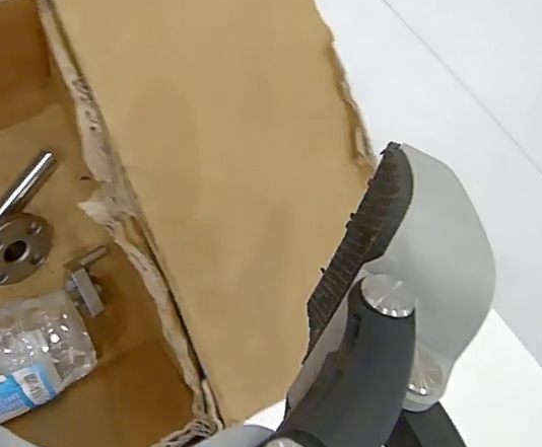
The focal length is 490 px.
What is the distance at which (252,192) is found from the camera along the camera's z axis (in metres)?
0.239

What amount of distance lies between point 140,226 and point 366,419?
16.4 cm

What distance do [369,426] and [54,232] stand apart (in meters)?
0.317

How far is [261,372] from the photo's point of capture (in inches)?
9.43

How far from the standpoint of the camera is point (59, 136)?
0.341m

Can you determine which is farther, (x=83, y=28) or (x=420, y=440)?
(x=83, y=28)

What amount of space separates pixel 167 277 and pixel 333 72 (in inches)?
5.24

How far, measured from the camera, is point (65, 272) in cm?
34.3

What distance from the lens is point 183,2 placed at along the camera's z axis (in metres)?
0.224

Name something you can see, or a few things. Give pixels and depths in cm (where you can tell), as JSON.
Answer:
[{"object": "clear plastic bottle", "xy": [10, 362]}, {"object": "small metal bracket", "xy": [86, 286], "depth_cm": 33.2}, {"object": "round flange", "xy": [10, 248], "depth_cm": 32.0}]

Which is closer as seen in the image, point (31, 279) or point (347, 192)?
point (347, 192)

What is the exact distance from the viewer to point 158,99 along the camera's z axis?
0.719 ft

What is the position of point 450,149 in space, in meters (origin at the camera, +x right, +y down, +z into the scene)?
(0.378, -0.160, 1.195)

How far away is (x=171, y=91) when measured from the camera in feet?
0.727

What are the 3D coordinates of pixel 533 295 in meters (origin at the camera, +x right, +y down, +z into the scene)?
(0.558, 0.159, 1.272)

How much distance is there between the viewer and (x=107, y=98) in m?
0.209

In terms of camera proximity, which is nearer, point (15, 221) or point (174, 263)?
point (174, 263)

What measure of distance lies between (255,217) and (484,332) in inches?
12.29
